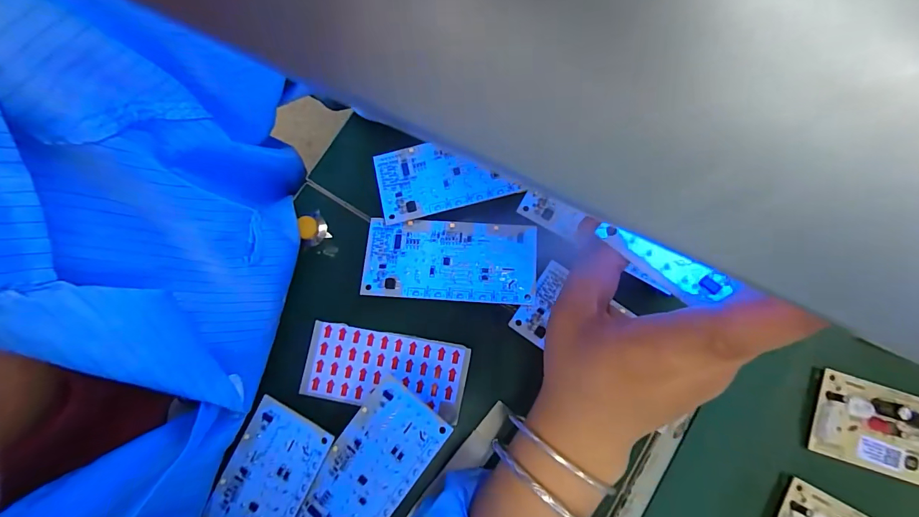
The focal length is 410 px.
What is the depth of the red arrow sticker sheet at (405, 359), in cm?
28.2
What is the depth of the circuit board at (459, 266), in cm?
27.6
